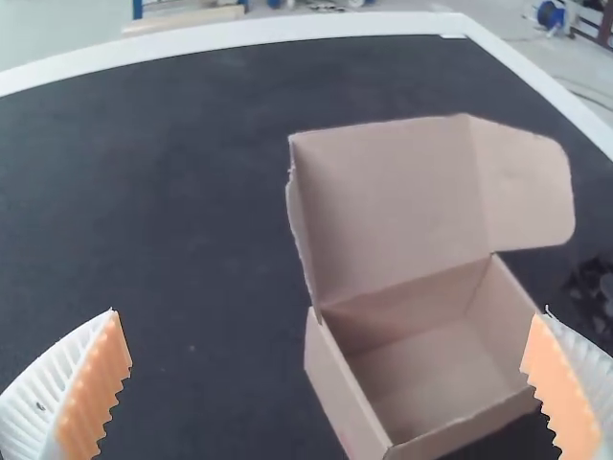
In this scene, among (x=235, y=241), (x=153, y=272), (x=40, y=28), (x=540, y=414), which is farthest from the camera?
(x=40, y=28)

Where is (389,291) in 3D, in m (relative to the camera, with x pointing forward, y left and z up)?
(0.412, -0.046, -0.041)

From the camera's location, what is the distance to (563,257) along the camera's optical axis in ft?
1.918

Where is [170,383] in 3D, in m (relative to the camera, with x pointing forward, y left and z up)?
(0.420, 0.136, -0.123)

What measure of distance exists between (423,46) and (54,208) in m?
0.762

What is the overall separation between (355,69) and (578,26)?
10.412 feet

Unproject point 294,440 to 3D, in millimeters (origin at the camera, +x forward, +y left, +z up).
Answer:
(398, 29, -161)

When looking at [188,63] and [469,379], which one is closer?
[469,379]

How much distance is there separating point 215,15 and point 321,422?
2.509 m

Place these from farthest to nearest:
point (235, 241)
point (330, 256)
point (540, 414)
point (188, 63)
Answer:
point (188, 63) → point (235, 241) → point (540, 414) → point (330, 256)

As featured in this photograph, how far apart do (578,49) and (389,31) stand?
2.694 m

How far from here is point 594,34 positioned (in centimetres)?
312.0

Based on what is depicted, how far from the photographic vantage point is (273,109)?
0.743 meters

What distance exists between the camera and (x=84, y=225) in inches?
21.25

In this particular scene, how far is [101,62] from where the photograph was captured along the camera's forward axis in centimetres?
83.5

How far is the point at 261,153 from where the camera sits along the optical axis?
662mm

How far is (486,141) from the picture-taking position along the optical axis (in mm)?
421

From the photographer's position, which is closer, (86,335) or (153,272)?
(86,335)

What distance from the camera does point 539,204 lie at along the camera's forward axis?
39.9 cm

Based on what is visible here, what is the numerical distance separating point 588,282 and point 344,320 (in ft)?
1.080

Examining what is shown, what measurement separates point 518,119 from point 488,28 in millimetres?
2522

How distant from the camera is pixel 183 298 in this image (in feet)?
1.598
